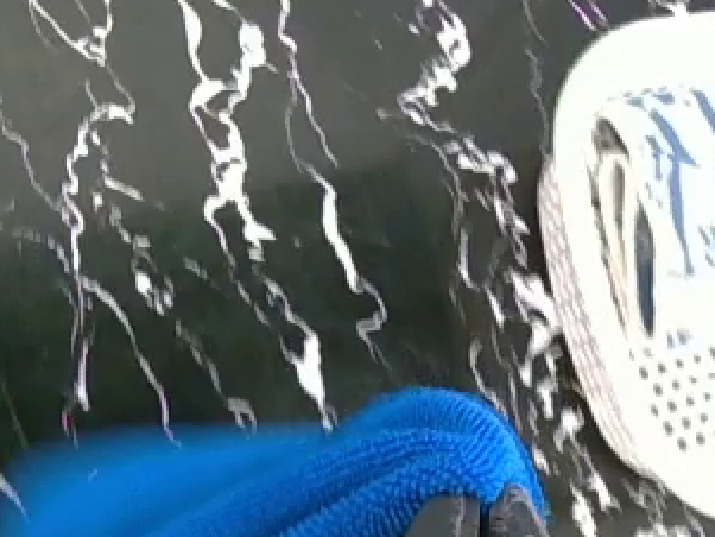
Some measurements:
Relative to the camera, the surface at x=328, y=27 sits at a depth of 19 inches.
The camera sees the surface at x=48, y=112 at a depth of 18 inches.
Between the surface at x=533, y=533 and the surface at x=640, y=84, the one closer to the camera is the surface at x=533, y=533.
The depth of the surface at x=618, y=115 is 17 inches.
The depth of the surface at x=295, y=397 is 17 inches.
